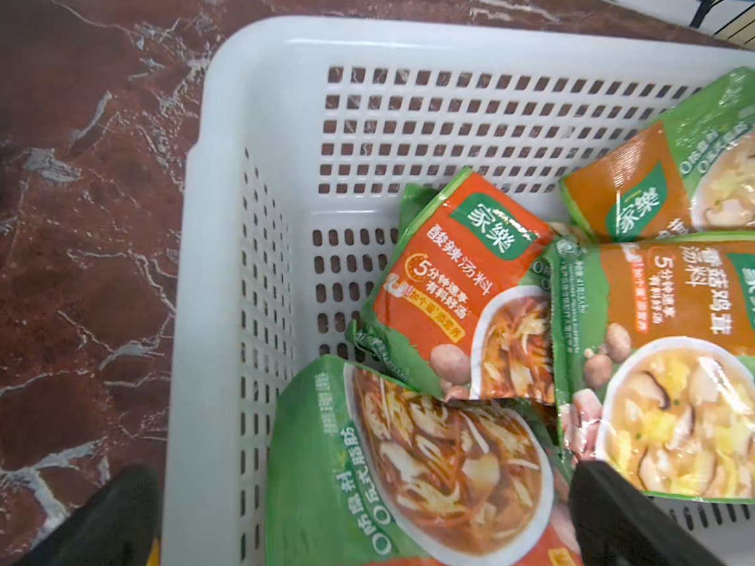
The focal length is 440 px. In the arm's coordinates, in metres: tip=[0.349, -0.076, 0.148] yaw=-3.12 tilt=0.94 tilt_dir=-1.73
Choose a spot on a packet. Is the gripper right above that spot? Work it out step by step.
Packet: pixel (418, 517)
Going straight down, the gripper lands at: (327, 472)
Error right in the picture ≈ 0.034 m
Error up in the picture ≈ -0.014 m
Picture right, in the arm's axes = (cos(yaw), sin(yaw)) = (cos(-3.12), sin(-3.12)) = (-1.000, -0.022)
Picture up, in the arm's axes = (-sin(yaw), cos(yaw)) = (0.022, -1.000)
Move = error right · picture right + error up · picture up = 0.034 · (-1.000, -0.022) + (-0.014) · (0.022, -1.000) = (-0.034, 0.013) m
Target = tip + move = (0.349, -0.076) + (-0.034, 0.013) = (0.315, -0.063) m
Distance to move = √((-0.034)² + 0.013²) = 0.036 m
Lined up (within 0.02 m)? 0.036 ≥ 0.02, so no
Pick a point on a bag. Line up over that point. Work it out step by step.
Bag: pixel (682, 317)
Going straight down, the gripper lands at: (327, 472)
Error right in the picture ≈ 0.187 m
Error up in the picture ≈ 0.064 m
Picture right, in the arm's axes = (cos(yaw), sin(yaw)) = (cos(-3.12), sin(-3.12)) = (-1.000, -0.022)
Picture up, in the arm's axes = (-sin(yaw), cos(yaw)) = (0.022, -1.000)
Move = error right · picture right + error up · picture up = 0.187 · (-1.000, -0.022) + 0.064 · (0.022, -1.000) = (-0.186, -0.068) m
Target = tip + move = (0.349, -0.076) + (-0.186, -0.068) = (0.163, -0.144) m
Distance to move = √((-0.186)² + (-0.068)²) = 0.198 m
Lined up to begin with (within 0.02 m)? 0.198 ≥ 0.02, so no
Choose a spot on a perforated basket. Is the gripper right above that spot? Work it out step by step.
Perforated basket: pixel (349, 109)
Going straight down, the gripper lands at: (327, 472)
Error right in the picture ≈ 0.008 m
Error up in the picture ≈ 0.147 m
Picture right, in the arm's axes = (cos(yaw), sin(yaw)) = (cos(-3.12), sin(-3.12)) = (-1.000, -0.022)
Picture up, in the arm's axes = (-sin(yaw), cos(yaw)) = (0.022, -1.000)
Move = error right · picture right + error up · picture up = 0.008 · (-1.000, -0.022) + 0.147 · (0.022, -1.000) = (-0.005, -0.147) m
Target = tip + move = (0.349, -0.076) + (-0.005, -0.147) = (0.344, -0.223) m
Distance to move = √((-0.005)² + (-0.147)²) = 0.147 m
Lined up (within 0.02 m)? 0.147 ≥ 0.02, so no
